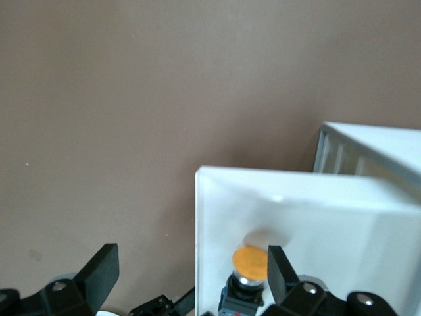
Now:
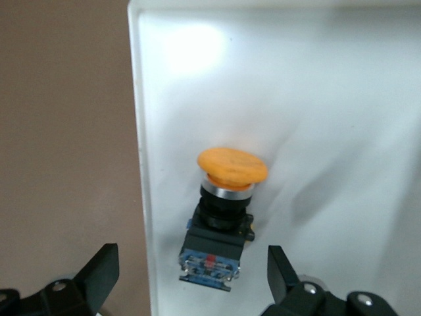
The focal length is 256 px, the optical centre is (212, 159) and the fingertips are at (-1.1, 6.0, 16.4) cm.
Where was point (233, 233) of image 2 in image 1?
[251, 301]
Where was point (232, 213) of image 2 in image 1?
[250, 291]
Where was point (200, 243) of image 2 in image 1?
[231, 306]
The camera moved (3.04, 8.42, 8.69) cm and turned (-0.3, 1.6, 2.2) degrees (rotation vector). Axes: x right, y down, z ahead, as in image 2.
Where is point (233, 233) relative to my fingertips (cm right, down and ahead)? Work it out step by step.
In image 1: (251, 301)
Lens distortion: small
With the camera's turn undone = (251, 301) rotated by (0.3, -1.6, -2.2) degrees = (249, 297)
Shift in y = 297 − 233 = 64 px
Pixels from centre = 297 − 159 = 138 px
Depth = (focal length × move down − pixels from centre × move ahead) ÷ shift = (256 × 8.42 − 138 × 8.69) ÷ 64 = (2155.52 − 1199.22) ÷ 64 = 956.3 ÷ 64 = 14.9 cm
Right of the camera = (x − centre x) × depth ÷ focal length = (233 − 212) × 14.9 ÷ 256 = 1.2 cm
Down from the camera = (y − centre y) × depth ÷ focal length = (233 − 159) × 14.9 ÷ 256 = 4.3 cm
From the fingertips = (right, down, depth) − fingertips = (1.2, 4.3, 14.9) − (-1.1, 6.0, 16.4) = (2.3, -1.7, -1.5) cm
If I closed now, would that point be between the fingertips? maybe
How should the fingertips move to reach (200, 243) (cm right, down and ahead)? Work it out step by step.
In image 1: (231, 306)
Lens distortion: small
With the camera's turn undone = (231, 306) rotated by (0.3, -1.6, -2.2) degrees = (229, 303)
Shift in y = 303 − 243 = 60 px
Pixels from centre = 303 − 159 = 144 px
Depth = (focal length × move down − pixels from centre × move ahead) ÷ shift = (256 × 8.42 − 144 × 8.69) ÷ 60 = (2155.52 − 1251.36) ÷ 60 = 904.16 ÷ 60 = 15.1 cm
Right of the camera = (x − centre x) × depth ÷ focal length = (200 − 212) × 15.1 ÷ 256 = -0.7 cm
Down from the camera = (y − centre y) × depth ÷ focal length = (243 − 159) × 15.1 ÷ 256 = 5.0 cm
From the fingertips = (right, down, depth) − fingertips = (-0.7, 5.0, 15.1) − (-1.1, 6.0, 16.4) = (0.4, -1.0, -1.3) cm
If I closed now, would that point be between the fingertips? maybe
